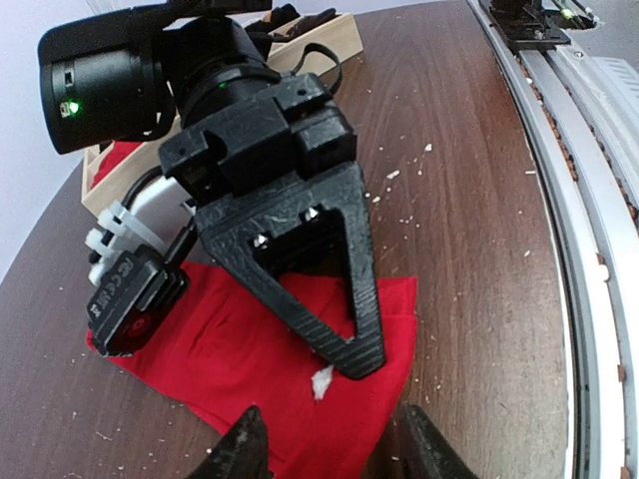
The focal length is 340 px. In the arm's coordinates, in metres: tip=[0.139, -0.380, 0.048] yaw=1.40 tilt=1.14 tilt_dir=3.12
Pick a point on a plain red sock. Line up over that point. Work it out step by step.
Plain red sock: pixel (223, 356)
Spot straight below the gripper: (352, 430)
Gap right in the image ≈ -0.066 m
Gap up in the image ≈ 0.037 m
Image right, in the arm's axes = (cos(yaw), sin(yaw)) = (cos(1.40), sin(1.40)) = (0.170, 0.985)
Image up, in the arm's axes = (-sin(yaw), cos(yaw)) = (-0.985, 0.170)
Move = gap right * image right + gap up * image up = -0.066 * (0.170, 0.985) + 0.037 * (-0.985, 0.170) = (-0.048, -0.059) m
Target = tip + move = (0.139, -0.380) + (-0.048, -0.059) = (0.091, -0.439) m
Length of the move = sqrt((-0.048)^2 + (-0.059)^2) = 0.076 m
Lined up before the move (within 0.02 m)? 0.076 >= 0.02, so no
